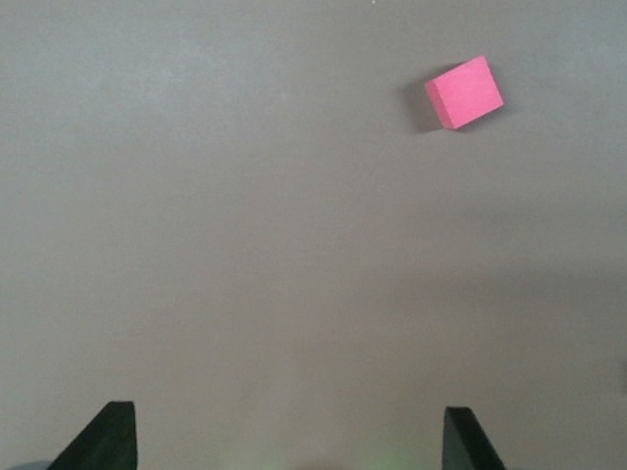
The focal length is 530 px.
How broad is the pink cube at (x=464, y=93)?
6.9 centimetres

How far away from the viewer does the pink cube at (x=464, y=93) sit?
57.3 centimetres

